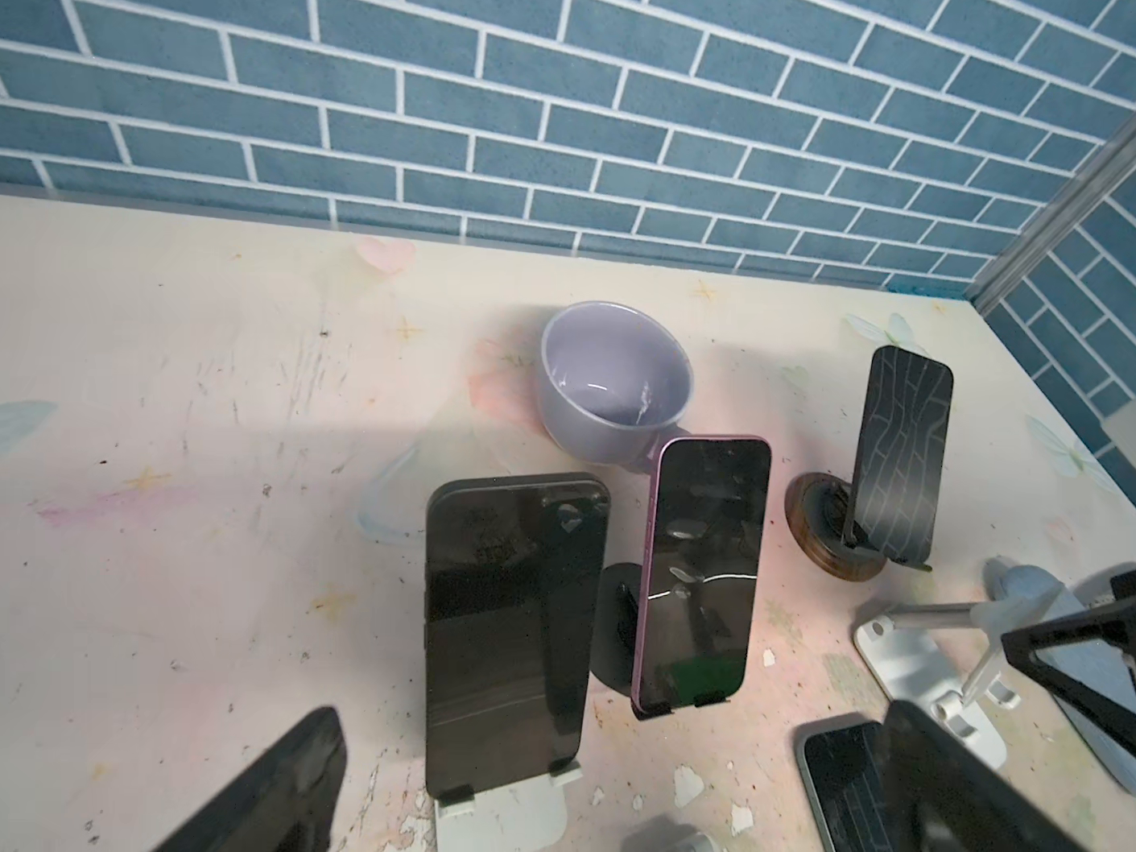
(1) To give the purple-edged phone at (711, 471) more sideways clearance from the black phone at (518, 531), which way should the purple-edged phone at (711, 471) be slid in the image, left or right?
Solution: right
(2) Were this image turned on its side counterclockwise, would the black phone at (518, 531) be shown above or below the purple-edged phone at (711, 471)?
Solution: below
